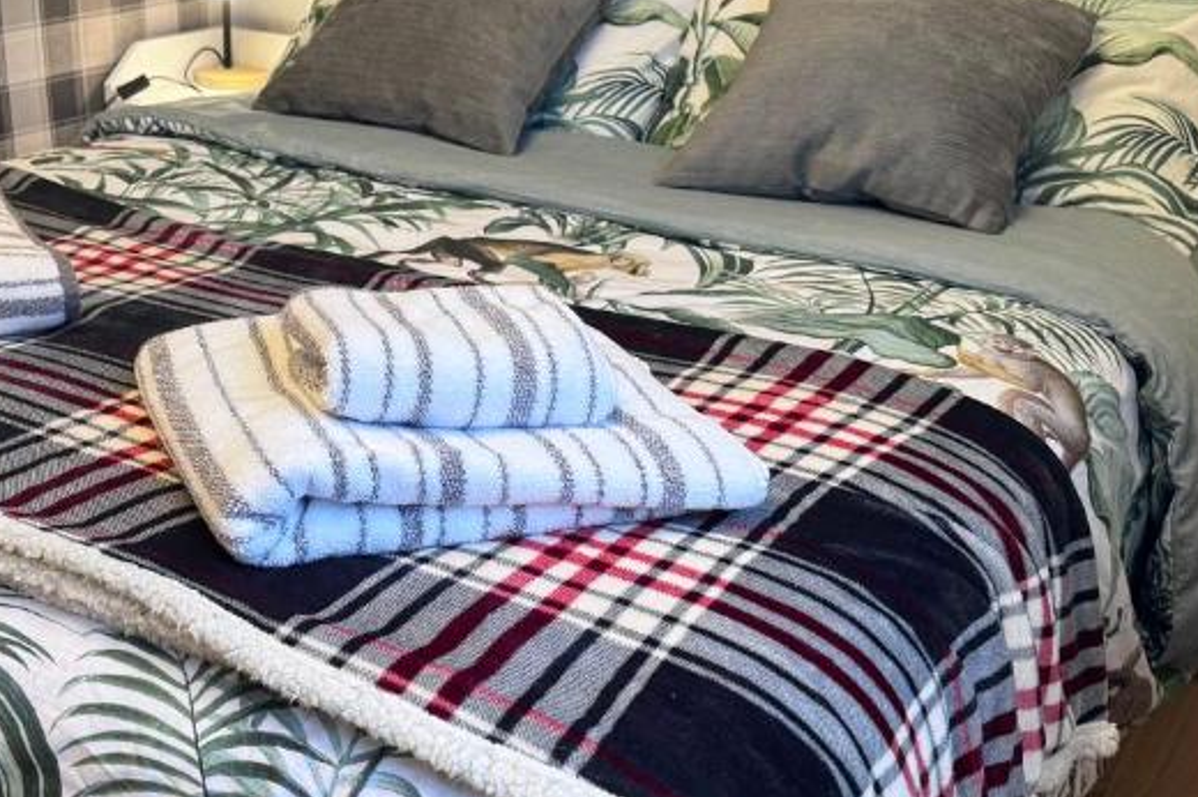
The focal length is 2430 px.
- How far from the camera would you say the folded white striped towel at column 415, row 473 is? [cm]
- Approx. 181.4 cm.
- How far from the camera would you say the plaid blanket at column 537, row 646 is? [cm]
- Approx. 172.1 cm.
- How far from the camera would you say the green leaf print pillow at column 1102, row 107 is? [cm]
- Approx. 267.5 cm.
